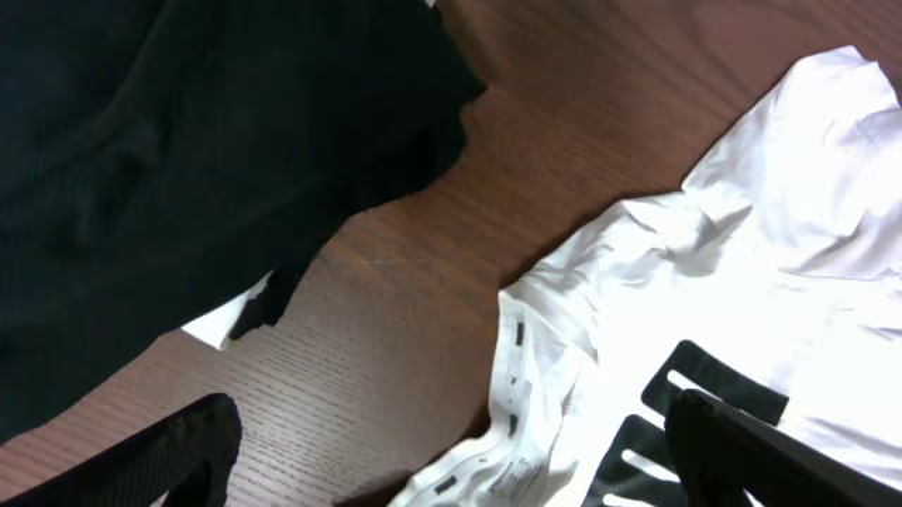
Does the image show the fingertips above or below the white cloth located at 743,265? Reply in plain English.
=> In the image, the fingertips are below the white cloth located at 743,265.
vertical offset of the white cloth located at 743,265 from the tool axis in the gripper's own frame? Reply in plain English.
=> It's 6.4 cm down in the gripper's frame.
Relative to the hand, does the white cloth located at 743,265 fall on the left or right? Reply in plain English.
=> Looks like right.
